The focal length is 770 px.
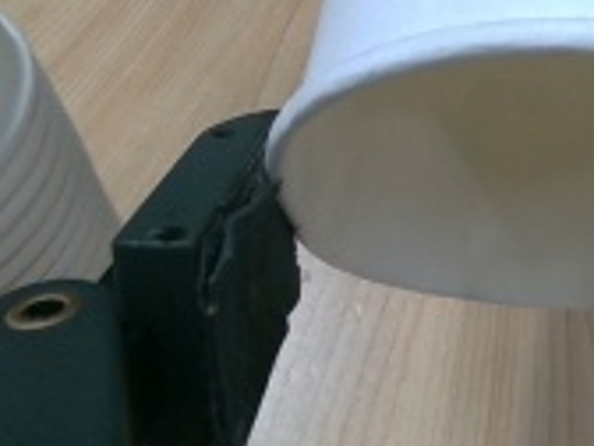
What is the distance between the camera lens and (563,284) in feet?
0.325

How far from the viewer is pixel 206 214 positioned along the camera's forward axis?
8.4 centimetres

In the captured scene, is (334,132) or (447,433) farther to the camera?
(447,433)

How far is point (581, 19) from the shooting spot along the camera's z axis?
2.54 inches

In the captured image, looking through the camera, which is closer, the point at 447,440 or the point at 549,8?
the point at 549,8

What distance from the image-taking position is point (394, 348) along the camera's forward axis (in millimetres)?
220

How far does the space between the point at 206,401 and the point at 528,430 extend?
0.460ft

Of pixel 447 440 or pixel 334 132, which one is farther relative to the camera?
pixel 447 440

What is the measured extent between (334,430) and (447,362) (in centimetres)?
3.6

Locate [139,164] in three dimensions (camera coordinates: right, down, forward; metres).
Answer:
(-0.051, -0.020, 0.274)

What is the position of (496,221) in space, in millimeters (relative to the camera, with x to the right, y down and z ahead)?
(25, 0, 93)

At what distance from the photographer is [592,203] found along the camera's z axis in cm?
8.8

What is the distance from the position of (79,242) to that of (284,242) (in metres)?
0.087

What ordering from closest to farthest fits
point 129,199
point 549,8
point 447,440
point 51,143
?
point 549,8 → point 51,143 → point 447,440 → point 129,199

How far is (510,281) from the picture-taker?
101 millimetres

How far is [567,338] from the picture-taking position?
0.214 m

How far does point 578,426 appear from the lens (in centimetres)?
19.9

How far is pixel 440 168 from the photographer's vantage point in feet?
0.289

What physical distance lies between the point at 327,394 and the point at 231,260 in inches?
5.44

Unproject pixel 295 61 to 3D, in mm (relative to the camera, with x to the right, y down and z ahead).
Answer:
(1, -62, 296)

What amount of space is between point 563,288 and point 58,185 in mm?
106

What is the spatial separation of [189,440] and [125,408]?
0.071 ft

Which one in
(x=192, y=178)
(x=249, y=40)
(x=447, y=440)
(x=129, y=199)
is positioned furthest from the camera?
(x=249, y=40)
